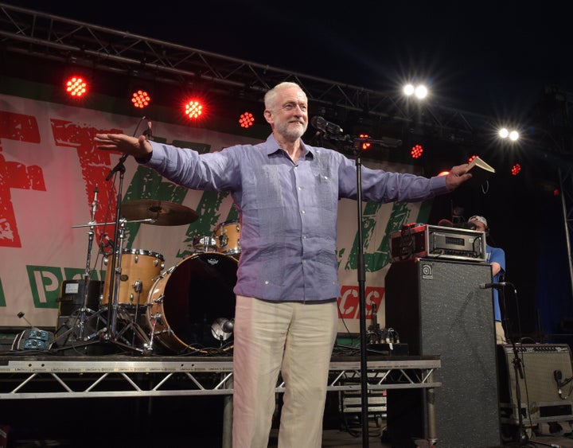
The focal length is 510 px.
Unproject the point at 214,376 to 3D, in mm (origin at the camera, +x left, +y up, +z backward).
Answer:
(672, -1426, -4758)

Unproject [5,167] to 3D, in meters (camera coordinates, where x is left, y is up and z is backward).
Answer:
(3.22, 0.65, -5.84)

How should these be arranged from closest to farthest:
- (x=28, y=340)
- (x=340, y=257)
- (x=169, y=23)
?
(x=28, y=340) < (x=169, y=23) < (x=340, y=257)

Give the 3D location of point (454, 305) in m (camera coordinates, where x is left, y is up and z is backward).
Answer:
(-1.38, -0.68, -4.21)

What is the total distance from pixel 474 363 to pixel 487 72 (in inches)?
217

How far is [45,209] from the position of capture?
19.5ft

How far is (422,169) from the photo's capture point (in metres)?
8.28

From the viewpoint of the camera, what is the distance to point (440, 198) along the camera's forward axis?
830cm

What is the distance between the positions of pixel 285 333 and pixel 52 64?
17.6ft

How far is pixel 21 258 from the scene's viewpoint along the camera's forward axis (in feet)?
18.9

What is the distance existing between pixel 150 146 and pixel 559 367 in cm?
473

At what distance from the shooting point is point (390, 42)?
715 centimetres

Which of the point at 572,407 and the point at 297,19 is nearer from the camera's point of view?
the point at 572,407

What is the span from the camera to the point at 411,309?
4.18 meters

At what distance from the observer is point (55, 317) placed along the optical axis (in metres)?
5.80

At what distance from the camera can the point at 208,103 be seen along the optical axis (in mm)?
6625

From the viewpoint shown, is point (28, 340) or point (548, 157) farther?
point (548, 157)

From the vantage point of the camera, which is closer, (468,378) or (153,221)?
(468,378)

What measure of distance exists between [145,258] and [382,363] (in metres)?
2.48

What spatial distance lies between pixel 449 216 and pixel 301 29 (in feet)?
12.3

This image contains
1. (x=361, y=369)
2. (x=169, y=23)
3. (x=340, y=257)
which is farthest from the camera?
(x=340, y=257)

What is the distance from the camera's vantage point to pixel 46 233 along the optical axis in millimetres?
5906

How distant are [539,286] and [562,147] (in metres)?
2.34
